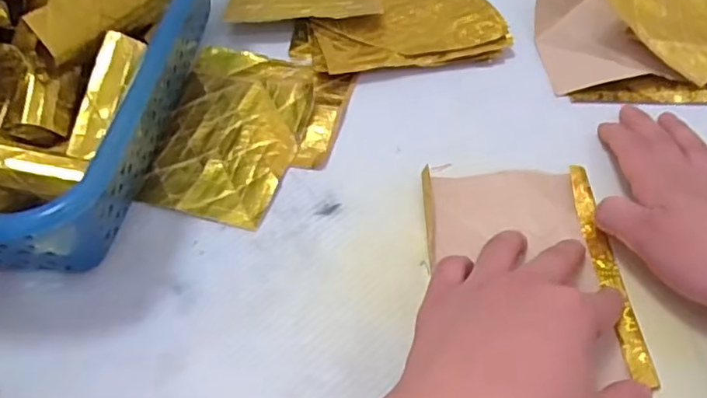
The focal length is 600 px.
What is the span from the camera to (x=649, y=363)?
0.31m

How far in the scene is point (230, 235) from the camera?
380 millimetres

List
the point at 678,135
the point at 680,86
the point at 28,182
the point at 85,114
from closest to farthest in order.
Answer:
the point at 28,182 < the point at 85,114 < the point at 678,135 < the point at 680,86

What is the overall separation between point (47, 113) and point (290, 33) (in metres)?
0.22

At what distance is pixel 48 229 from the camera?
1.025 feet

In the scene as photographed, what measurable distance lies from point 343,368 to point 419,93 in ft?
0.74

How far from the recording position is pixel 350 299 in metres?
0.35

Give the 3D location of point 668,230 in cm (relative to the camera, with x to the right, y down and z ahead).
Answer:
(16.9, 1.7, 31.4)

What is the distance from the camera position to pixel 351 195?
397 millimetres

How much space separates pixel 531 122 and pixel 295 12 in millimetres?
214

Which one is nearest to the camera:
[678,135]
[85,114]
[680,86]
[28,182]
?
[28,182]

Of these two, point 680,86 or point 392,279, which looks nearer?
point 392,279

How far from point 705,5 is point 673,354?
30.4 cm

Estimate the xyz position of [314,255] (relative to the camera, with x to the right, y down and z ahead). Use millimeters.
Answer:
(-24, 35, 369)

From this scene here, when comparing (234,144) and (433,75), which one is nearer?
(234,144)

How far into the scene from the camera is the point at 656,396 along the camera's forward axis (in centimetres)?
29.8

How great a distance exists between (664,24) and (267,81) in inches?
12.01

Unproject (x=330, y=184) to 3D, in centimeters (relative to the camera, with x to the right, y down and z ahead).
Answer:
(-1.5, -0.9, 40.4)

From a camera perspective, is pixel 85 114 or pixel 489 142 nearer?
pixel 85 114

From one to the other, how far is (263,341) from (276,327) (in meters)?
0.01

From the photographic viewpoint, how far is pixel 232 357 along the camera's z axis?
0.33m

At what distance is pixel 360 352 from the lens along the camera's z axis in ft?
1.08

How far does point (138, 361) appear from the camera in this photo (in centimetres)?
32.5
